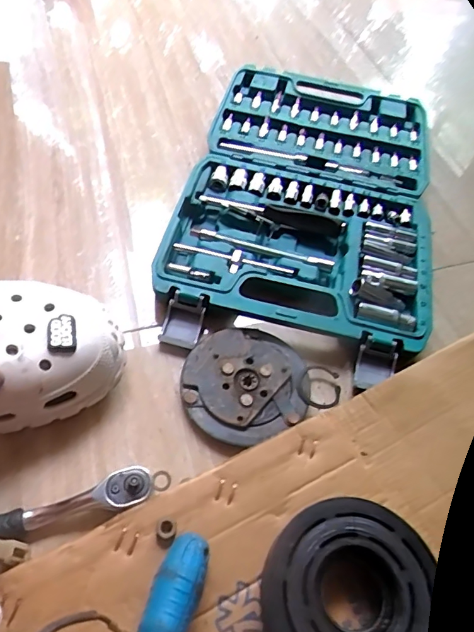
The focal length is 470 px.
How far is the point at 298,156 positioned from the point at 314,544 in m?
0.40

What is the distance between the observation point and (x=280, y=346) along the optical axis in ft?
1.32

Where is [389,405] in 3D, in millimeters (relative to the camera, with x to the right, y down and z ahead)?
(121, 71, 373)

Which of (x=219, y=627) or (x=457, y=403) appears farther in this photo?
(x=457, y=403)

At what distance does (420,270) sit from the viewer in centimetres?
44.2

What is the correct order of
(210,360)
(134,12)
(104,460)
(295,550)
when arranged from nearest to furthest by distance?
(295,550), (104,460), (210,360), (134,12)

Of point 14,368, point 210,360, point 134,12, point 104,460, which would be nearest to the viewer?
point 14,368

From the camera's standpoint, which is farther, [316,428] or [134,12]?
[134,12]

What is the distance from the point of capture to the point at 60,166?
51.0cm

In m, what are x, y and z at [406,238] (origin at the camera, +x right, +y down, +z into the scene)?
(0.170, -0.078, 0.471)

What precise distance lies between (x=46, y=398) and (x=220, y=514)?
0.14m

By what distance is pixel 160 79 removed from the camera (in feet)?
2.01

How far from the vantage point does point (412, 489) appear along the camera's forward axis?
0.34m

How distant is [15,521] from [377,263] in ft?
1.18

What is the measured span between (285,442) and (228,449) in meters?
0.04

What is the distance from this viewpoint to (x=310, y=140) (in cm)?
55.5

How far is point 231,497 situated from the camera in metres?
0.32

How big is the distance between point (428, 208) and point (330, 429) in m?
0.28

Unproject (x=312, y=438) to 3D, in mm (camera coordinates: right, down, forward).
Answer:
(56, 91, 350)

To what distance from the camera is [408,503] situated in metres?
0.34

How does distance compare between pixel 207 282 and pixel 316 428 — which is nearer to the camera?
pixel 316 428

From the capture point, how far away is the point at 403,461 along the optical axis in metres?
0.35

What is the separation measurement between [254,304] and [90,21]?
1.988 feet
